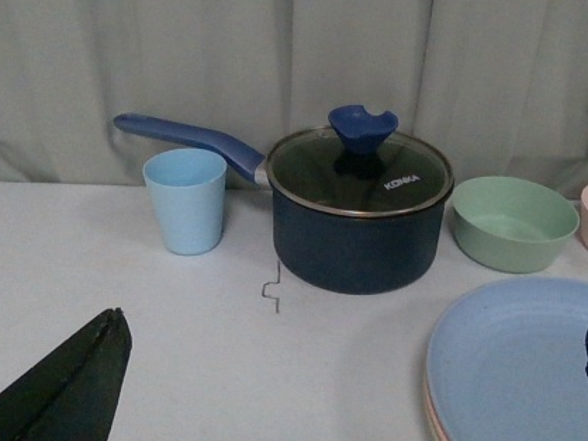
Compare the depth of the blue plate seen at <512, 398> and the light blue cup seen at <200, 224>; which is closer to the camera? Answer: The blue plate.
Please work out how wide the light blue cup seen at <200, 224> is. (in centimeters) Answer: 6.4 cm wide.
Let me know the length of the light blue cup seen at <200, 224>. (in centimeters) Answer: It comes to about 10.1 cm.
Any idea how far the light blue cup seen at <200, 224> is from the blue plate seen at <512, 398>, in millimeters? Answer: About 295 mm.
